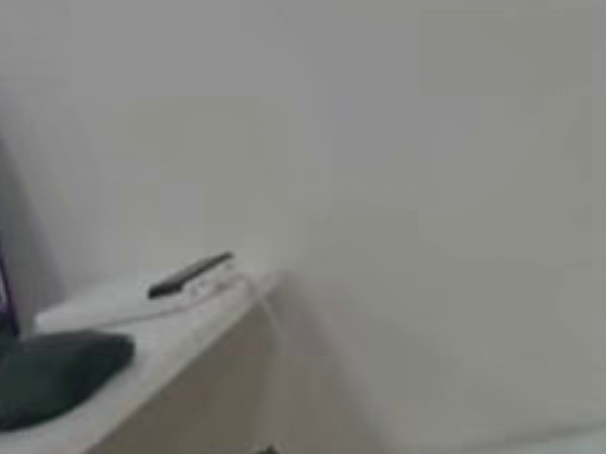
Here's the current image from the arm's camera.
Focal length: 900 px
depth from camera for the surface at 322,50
Depth: 29 inches.

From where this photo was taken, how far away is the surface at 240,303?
It's roughly 28 inches from the lens.

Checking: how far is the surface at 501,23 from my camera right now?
About 27 inches.

